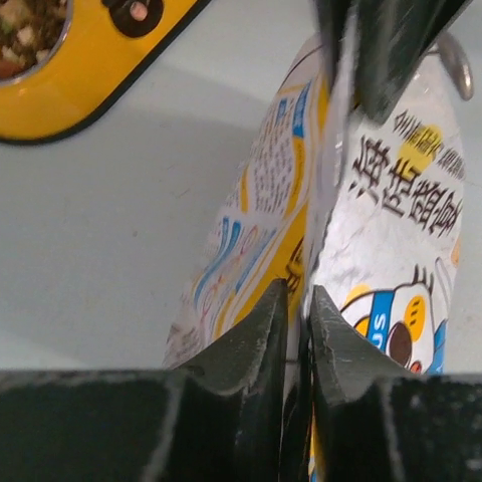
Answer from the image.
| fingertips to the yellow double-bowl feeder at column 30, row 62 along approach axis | 28.7 centimetres |
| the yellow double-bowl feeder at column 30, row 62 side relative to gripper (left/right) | Left |
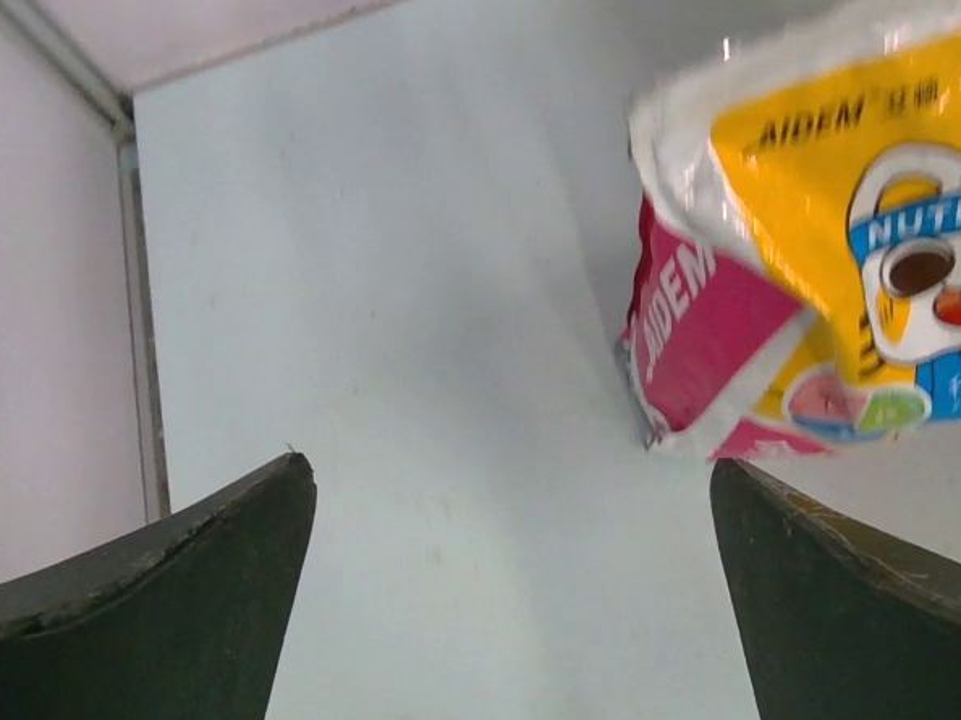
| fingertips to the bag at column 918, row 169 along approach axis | 12.0 centimetres |
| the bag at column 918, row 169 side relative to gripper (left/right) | Right |
